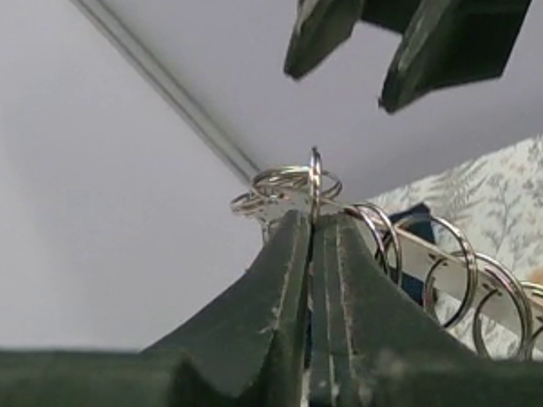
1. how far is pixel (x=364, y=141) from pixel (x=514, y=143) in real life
21.4 cm
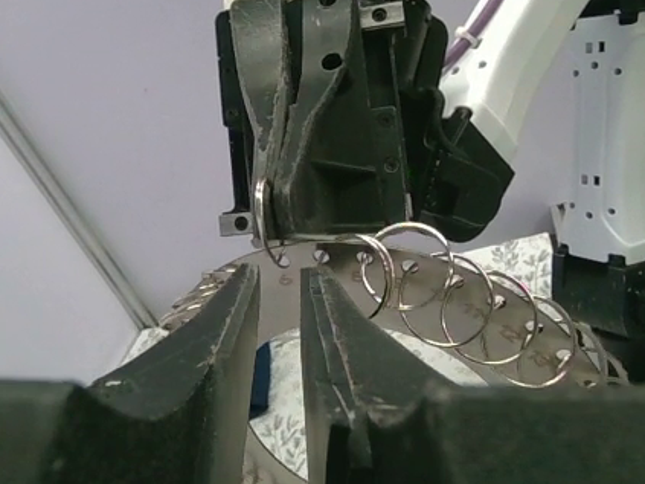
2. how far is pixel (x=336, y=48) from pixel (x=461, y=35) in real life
20.2 cm
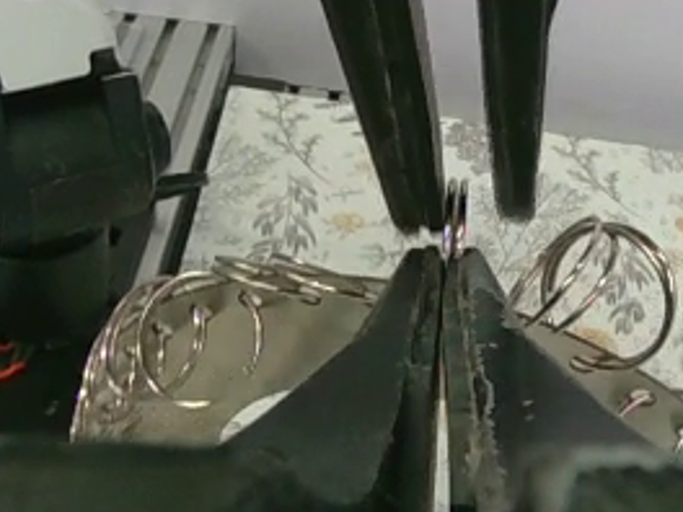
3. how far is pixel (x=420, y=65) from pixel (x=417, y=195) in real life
1.8 cm
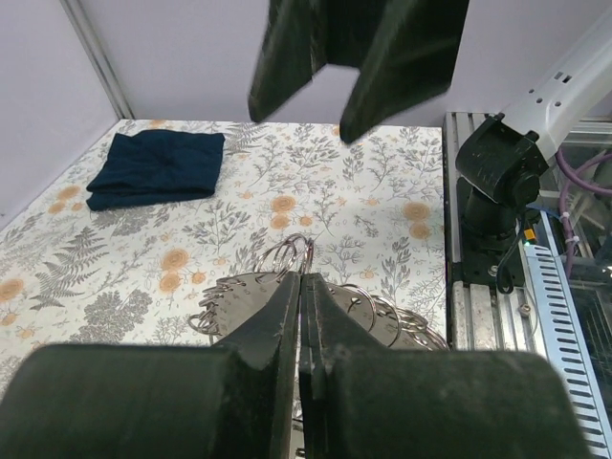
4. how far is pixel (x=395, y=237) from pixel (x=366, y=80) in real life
39.2 cm
